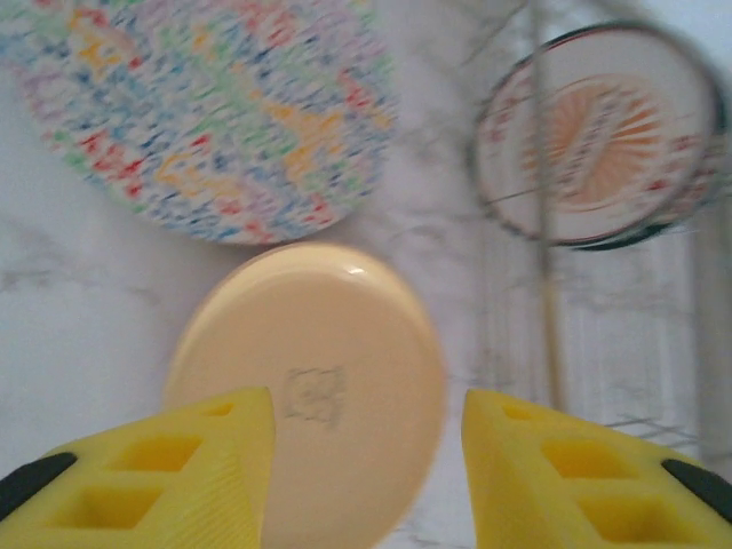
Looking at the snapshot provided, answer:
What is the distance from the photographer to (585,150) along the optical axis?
0.35 meters

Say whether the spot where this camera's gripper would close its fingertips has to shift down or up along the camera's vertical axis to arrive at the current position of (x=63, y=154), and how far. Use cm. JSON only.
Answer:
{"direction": "up", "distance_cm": 9.1}

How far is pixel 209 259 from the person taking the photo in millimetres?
285

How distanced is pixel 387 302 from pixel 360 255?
44 millimetres

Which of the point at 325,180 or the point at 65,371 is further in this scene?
the point at 325,180

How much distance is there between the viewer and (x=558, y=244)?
0.35 m

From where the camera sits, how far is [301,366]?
302mm

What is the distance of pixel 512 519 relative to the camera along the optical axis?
6.5 centimetres

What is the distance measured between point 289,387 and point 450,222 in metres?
0.20

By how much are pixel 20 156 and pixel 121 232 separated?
0.06m

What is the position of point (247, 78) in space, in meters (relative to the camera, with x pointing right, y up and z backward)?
(-0.078, 0.130, -0.298)

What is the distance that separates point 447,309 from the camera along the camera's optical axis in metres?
0.39

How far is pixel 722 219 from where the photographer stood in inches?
26.89

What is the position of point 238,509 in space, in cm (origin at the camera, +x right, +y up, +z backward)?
(-2.1, -3.9, -7.3)

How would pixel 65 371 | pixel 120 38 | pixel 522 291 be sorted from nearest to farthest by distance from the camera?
1. pixel 65 371
2. pixel 120 38
3. pixel 522 291

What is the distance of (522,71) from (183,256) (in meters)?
0.32

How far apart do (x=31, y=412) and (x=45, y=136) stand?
5.56 inches

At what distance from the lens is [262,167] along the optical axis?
0.968ft

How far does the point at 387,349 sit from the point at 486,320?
12.3cm

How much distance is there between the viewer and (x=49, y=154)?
24.5cm

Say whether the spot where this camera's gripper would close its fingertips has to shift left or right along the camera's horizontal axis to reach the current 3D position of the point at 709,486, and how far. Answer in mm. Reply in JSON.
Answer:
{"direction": "right", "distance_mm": 44}

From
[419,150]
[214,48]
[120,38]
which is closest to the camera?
[120,38]

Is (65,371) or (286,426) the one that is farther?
(286,426)

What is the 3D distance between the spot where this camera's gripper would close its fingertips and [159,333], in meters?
0.21

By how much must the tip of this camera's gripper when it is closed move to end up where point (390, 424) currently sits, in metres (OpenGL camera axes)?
(0.018, -0.082, -0.232)

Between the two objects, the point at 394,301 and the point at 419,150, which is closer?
the point at 394,301

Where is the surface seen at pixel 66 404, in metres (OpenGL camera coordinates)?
(-0.158, -0.070, -0.235)
